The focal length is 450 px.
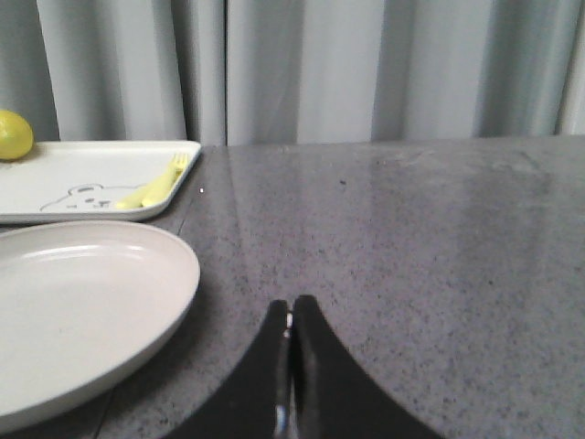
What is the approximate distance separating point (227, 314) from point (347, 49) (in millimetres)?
497

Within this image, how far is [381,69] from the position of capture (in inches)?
26.78

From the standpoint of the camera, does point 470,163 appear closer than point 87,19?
Yes

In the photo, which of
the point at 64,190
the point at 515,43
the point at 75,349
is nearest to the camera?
the point at 75,349

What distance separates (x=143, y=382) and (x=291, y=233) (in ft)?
0.644

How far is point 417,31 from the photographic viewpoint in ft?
2.215

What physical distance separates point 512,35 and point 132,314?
68.2 centimetres

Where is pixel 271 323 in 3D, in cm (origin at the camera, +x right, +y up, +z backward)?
(-0.4, -2.5, -9.7)

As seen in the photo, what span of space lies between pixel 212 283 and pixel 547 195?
1.230 ft

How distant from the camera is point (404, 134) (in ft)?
2.421

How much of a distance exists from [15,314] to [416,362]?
0.250m

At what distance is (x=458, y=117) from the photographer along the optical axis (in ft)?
2.377

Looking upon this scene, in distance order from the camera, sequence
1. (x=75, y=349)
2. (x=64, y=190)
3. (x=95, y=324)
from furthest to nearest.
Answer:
(x=64, y=190) > (x=95, y=324) > (x=75, y=349)

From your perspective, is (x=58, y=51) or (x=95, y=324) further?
(x=58, y=51)

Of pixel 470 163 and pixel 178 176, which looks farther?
pixel 470 163

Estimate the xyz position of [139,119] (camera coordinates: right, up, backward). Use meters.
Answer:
(-0.230, 0.137, -0.693)

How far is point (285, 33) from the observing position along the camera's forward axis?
662 millimetres

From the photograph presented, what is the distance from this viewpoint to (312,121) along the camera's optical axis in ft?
2.342

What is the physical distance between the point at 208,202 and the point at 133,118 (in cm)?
29.7

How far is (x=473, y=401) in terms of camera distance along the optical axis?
221mm

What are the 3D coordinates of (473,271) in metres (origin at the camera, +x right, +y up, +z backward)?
(0.137, -0.046, -0.338)

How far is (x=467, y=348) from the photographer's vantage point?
0.258m

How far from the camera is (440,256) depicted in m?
0.360
